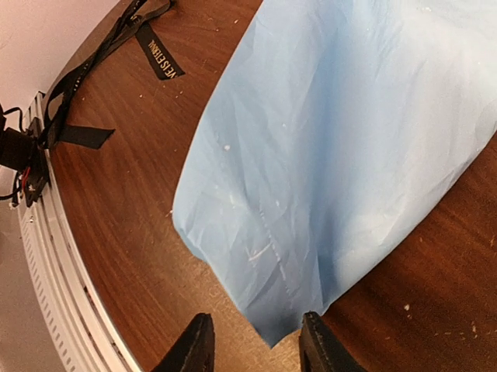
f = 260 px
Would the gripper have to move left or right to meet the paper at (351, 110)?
right
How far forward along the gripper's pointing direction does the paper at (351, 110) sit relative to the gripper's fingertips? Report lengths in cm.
8.4
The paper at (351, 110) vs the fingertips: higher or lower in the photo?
higher
